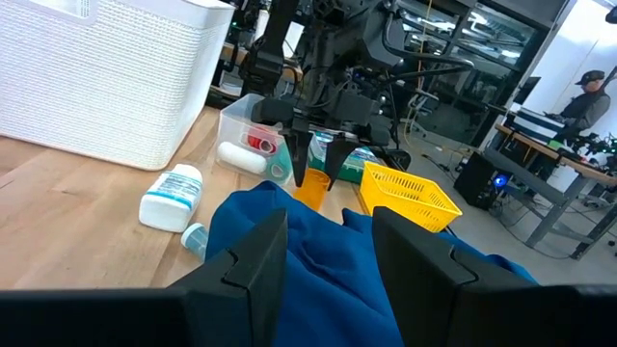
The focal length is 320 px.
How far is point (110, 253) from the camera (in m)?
0.280
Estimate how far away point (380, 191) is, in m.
0.488
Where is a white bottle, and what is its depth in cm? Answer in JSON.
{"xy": [170, 200], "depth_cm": 31.3}
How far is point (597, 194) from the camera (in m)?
3.461
